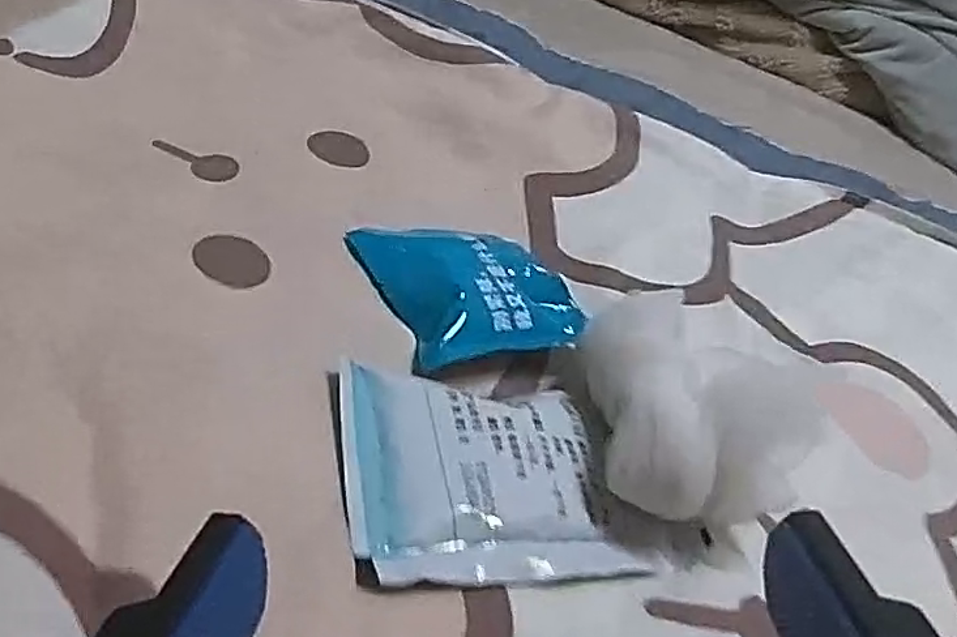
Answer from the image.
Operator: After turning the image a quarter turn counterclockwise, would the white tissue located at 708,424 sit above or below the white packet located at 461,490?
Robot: Above.
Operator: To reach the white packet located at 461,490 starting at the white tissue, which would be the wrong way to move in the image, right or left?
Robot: Right.
